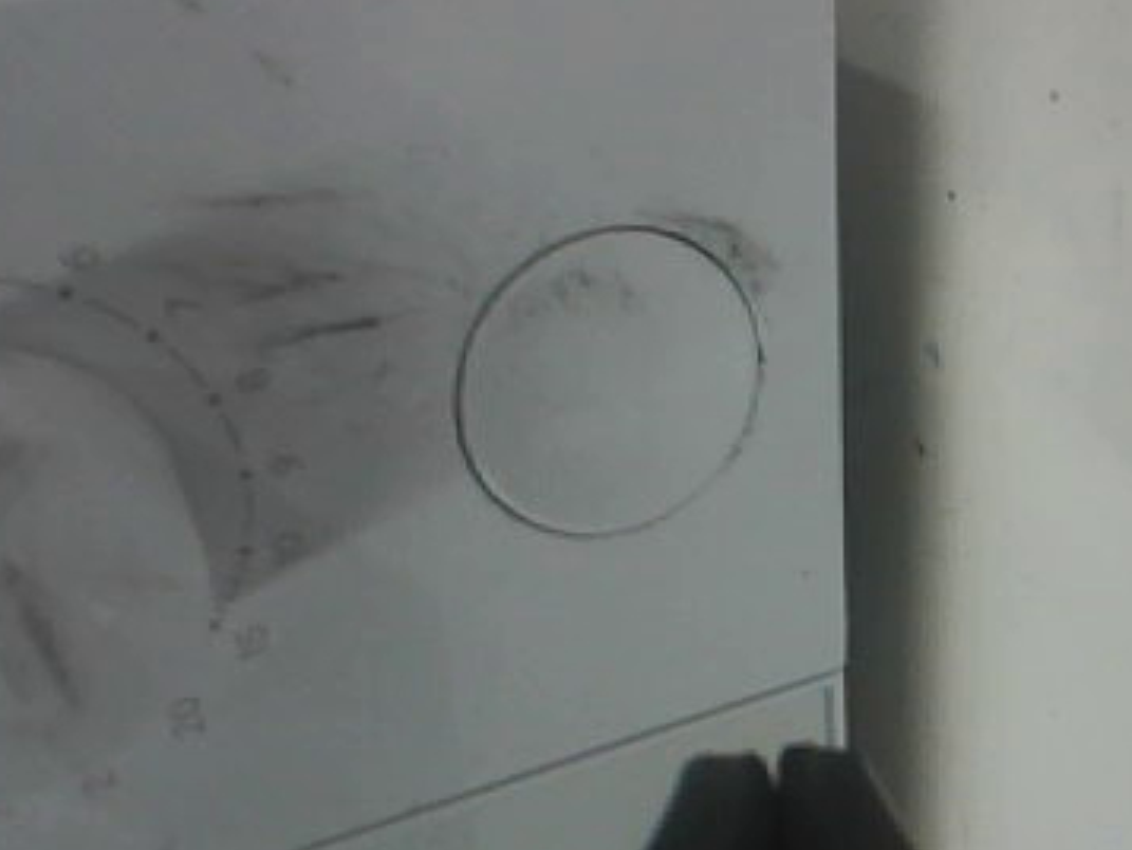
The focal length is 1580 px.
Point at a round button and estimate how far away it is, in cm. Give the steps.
Position in the image: (610, 385)
Opposite edges: (495, 495), (721, 269)
Apparent size = sqrt((721 - 495)^2 + (495 - 269)^2) = 320 px
True size: about 3.5 cm
Distance = focal length * true size / apparent size = 1580 * 3.5 / 320 = 17.3 cm
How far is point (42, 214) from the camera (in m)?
0.139
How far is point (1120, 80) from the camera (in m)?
0.156
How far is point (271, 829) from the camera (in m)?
0.172
